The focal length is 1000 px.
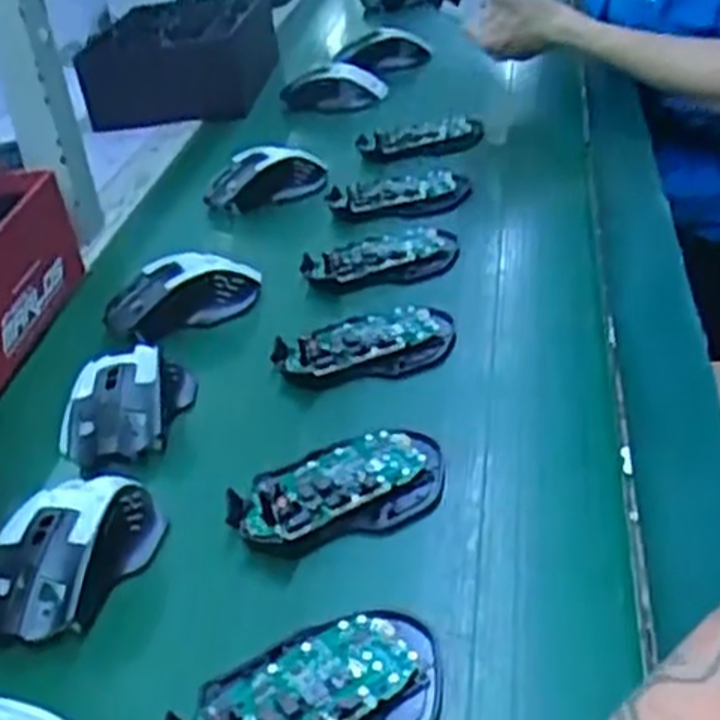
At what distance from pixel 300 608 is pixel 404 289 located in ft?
0.948

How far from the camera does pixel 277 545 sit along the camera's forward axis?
49.5cm

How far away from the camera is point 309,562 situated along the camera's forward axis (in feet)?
1.605

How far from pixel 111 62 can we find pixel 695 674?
932 mm

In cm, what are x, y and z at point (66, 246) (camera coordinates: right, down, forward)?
(-22.6, -8.8, 76.2)

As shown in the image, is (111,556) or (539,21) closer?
(111,556)

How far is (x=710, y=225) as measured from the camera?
0.988m

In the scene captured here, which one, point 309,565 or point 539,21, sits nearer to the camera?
point 309,565

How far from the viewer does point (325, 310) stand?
693mm

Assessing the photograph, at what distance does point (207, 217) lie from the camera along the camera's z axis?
85.1 centimetres

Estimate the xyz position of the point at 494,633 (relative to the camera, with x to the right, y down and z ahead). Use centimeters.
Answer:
(5.9, 11.9, 44.4)

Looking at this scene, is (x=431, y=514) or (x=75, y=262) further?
(x=75, y=262)

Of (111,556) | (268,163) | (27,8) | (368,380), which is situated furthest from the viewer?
(268,163)

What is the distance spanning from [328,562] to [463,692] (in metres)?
0.096

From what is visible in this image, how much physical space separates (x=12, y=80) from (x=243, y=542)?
444 mm

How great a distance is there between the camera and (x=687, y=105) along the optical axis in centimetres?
92.6

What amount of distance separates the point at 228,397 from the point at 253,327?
8.5 centimetres

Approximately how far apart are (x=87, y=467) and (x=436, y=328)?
232mm

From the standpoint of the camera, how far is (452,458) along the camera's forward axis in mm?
540

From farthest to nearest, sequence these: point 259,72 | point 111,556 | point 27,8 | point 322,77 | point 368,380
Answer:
point 259,72 → point 322,77 → point 27,8 → point 368,380 → point 111,556

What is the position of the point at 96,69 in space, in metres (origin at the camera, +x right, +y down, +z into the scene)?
(-0.285, -0.314, 1.062)

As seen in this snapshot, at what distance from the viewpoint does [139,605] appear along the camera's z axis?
47.9 cm

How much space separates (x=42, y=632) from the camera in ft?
1.489
